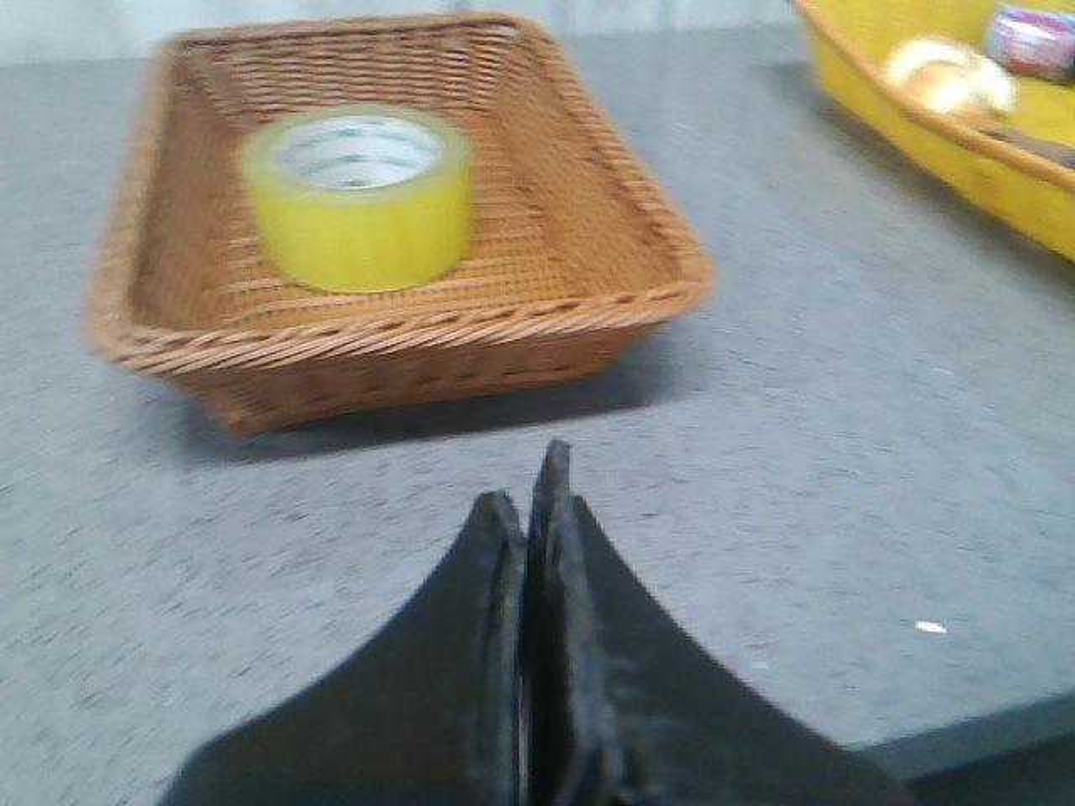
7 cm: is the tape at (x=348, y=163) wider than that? Yes.
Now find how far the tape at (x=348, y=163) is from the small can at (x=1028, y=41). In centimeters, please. They're about 54.0 cm apart.
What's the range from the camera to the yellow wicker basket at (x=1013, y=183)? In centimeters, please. Approximately 44.6 cm.
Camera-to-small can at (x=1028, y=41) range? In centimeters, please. Close to 64.4 cm.
